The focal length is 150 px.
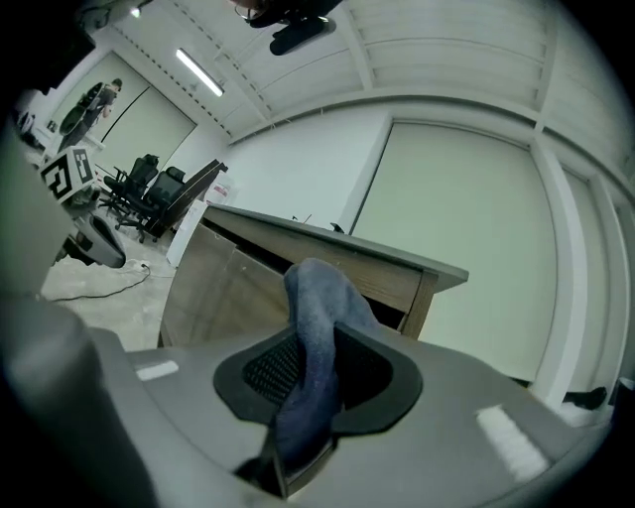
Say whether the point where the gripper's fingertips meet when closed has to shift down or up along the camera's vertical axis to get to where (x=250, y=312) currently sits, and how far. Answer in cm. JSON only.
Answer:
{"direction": "down", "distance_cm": 5.3}

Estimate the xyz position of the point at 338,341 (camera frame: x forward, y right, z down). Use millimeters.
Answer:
(97, 12, 63)

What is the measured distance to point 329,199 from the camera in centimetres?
100.0

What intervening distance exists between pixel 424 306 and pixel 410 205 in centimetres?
98.4

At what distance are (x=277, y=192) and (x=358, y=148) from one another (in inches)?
31.86

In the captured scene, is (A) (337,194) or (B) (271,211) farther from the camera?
(B) (271,211)

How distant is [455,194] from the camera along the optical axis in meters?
0.79

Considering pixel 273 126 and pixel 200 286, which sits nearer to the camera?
pixel 200 286

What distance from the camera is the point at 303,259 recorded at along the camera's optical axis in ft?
0.77

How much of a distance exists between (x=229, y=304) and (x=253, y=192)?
1529mm

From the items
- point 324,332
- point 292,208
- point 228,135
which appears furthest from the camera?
point 228,135

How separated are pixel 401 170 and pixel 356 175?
406mm

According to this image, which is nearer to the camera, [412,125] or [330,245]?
[330,245]

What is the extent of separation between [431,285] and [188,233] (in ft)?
6.70

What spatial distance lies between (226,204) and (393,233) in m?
1.90

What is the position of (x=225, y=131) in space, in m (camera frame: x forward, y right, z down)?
(2.648, -2.348, -2.970)

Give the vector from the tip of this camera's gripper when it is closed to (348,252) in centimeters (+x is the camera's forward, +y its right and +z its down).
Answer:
(10.1, 4.4, -5.4)

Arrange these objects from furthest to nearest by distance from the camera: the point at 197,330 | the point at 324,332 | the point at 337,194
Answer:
1. the point at 337,194
2. the point at 197,330
3. the point at 324,332

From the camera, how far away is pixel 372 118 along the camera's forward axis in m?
1.15

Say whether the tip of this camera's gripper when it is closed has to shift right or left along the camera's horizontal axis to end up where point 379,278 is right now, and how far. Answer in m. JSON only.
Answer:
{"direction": "right", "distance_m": 0.078}

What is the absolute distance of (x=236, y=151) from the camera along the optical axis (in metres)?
2.48

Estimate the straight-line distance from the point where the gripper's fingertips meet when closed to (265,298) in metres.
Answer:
0.17

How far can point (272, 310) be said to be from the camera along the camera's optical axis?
0.23m

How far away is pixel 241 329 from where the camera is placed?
238mm

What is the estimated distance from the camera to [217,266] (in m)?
0.34

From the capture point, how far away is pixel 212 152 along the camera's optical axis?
264.6 centimetres

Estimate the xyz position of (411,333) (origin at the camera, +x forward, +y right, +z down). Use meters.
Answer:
(0.142, 0.100, 0.090)
